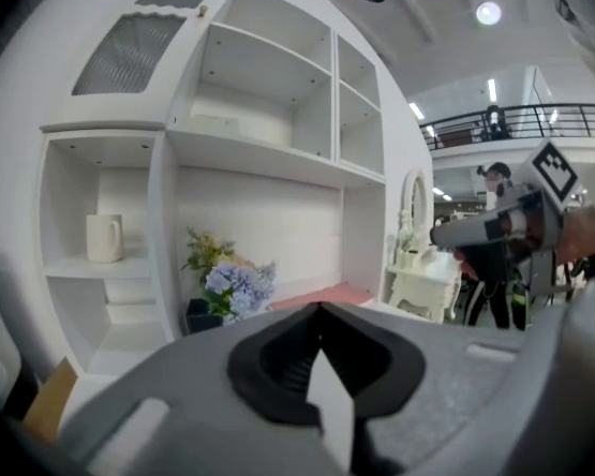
Let me know the depth of the flower pot at pixel <233, 288>. I need it in centimeters. Roughly is fine. Tell me briefly. Answer: Close to 33 cm.
In this image, which is closer: the spot at pixel <225, 248> or the spot at pixel <303, 295>? Answer in a sentence. Answer: I'd say the spot at pixel <225, 248>.
Depth to the spot at pixel <242, 194>, please. I need it in centimeters. Roughly is fine. Tell me briefly. Answer: Approximately 57 cm.
Could you work out the distance between the spot at pixel <354, 86> and the spot at pixel <225, 248>, in centimeters? Roughly is fine. Answer in a sentence. Answer: They're about 102 cm apart.
Which is further into the scene, the spot at pixel <440, 149> or the spot at pixel <259, 134>? Answer in a sentence. Answer: The farther one is the spot at pixel <440, 149>.
Need depth of the spot at pixel <384, 163> from the camera. I need it in centimeters. Roughly is fine. Tell me briefly. Answer: 58 cm from the camera.
What's the z-distance of the spot at pixel <354, 86> from the camera, in centimeters? Roughly is fine. Tell me briefly. Answer: Looks like 62 cm.
Length of the straight line joining the flower pot at pixel <233, 288> and the spot at pixel <384, 163>, in centimeters? Roughly is fine. Tell me briefly. Answer: roughly 70 cm
